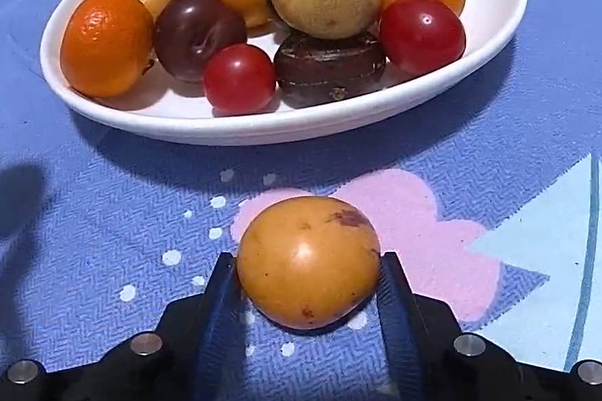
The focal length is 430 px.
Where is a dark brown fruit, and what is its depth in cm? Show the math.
Position in the image: (316, 71)
Opposite edges: (275, 69), (384, 69)
Apparent size = 384 - 275 = 109 px
Physical size ≈ 4.0 cm
Depth = focal length × physical size / apparent size = 430 × 4.0 / 109 = 15.8 cm
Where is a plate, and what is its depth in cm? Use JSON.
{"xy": [178, 105], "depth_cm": 17.6}
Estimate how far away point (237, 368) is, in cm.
11.4
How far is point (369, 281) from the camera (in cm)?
11.2
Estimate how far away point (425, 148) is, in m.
0.16
